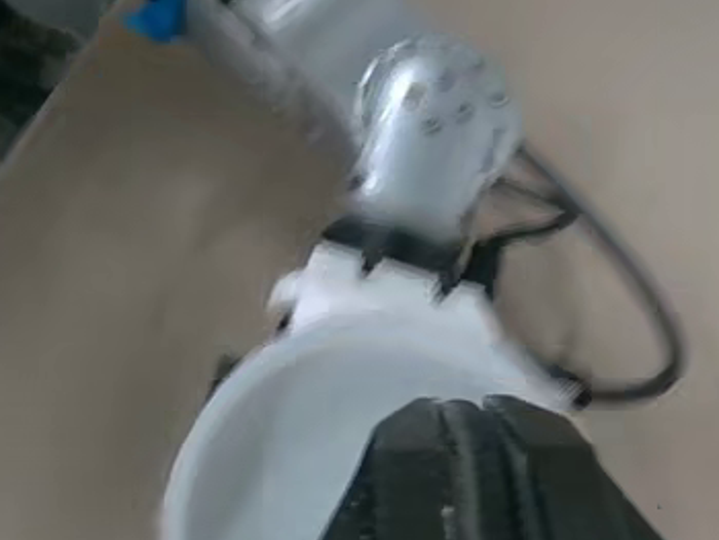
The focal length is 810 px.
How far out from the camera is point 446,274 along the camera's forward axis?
23.7cm

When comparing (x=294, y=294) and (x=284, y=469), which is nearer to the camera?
(x=284, y=469)

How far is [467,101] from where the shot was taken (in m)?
0.250

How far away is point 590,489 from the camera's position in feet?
0.222

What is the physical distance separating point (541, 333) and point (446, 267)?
0.088 meters

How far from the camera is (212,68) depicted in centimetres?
33.5

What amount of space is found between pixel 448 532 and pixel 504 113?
21.2 centimetres

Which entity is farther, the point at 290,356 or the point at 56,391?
the point at 56,391

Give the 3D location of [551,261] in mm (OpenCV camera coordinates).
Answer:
(78, -3, 325)

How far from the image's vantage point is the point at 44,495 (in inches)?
9.67

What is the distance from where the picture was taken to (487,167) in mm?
256

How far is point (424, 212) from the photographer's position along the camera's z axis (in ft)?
0.790

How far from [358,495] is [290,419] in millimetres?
52

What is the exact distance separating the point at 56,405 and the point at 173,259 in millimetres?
66

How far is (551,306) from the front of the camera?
316mm

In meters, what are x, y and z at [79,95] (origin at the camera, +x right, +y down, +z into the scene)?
(-0.106, -0.066, 0.317)

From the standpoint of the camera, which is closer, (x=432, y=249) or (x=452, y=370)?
(x=452, y=370)
